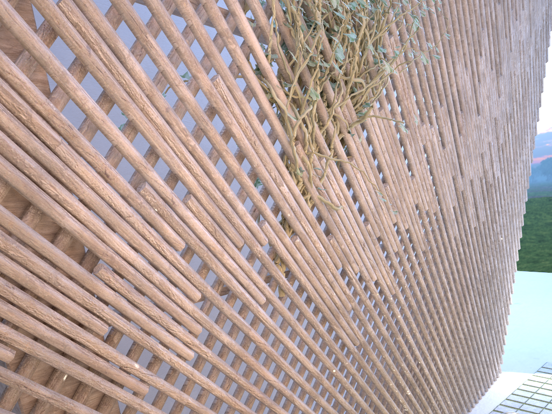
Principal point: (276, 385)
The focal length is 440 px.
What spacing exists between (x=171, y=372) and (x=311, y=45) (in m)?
1.18

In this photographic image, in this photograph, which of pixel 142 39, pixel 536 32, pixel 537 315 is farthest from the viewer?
pixel 537 315

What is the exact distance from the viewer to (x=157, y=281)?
1.18 m

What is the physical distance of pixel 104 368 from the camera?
111cm

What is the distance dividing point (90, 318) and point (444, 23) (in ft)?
7.71

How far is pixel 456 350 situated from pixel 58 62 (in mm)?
3375

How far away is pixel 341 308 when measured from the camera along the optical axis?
196cm

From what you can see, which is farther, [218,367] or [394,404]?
[394,404]

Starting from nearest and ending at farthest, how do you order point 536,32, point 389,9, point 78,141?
point 78,141
point 389,9
point 536,32

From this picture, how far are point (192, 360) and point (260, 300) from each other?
5.70ft

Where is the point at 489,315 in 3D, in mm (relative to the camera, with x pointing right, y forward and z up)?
(1954, 4055, 642)

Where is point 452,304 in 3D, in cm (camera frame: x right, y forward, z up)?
(125, 315, 57)

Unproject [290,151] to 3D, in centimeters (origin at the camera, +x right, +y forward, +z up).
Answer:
(5, 149, 79)

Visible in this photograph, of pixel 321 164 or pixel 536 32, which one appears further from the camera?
pixel 536 32

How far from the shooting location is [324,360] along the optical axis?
1.94m

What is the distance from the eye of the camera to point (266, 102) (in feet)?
4.45

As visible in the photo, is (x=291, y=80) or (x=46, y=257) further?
(x=291, y=80)

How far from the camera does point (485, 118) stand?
9.63 feet

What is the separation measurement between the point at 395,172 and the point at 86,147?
5.20 ft

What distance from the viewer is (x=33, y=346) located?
96 centimetres

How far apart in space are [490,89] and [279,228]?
238cm

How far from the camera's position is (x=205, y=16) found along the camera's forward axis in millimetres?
1201

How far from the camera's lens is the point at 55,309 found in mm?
1051
